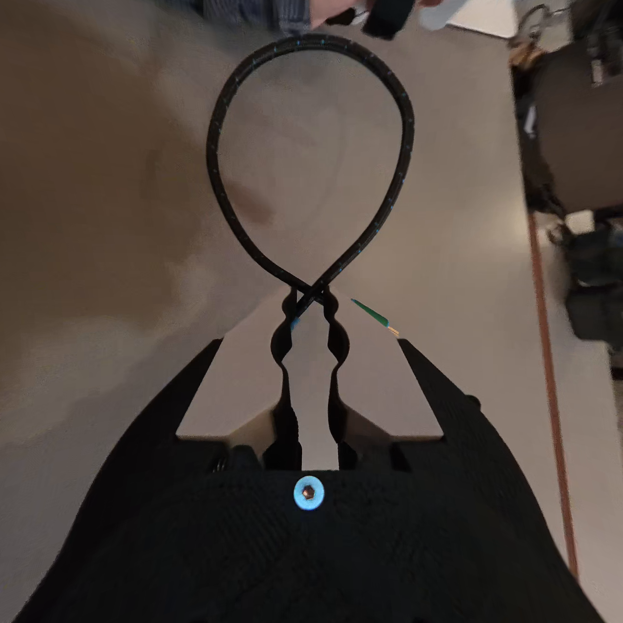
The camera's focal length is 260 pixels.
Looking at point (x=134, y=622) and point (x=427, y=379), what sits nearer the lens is point (x=134, y=622).
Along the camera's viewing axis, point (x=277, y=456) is 21.0 centimeters out.
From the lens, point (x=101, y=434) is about 16.8 centimeters away.
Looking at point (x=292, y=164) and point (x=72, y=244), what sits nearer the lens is point (x=72, y=244).
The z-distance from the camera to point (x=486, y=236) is 32.5 centimeters.
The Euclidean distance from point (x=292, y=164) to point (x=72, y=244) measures 17.3 centimeters.
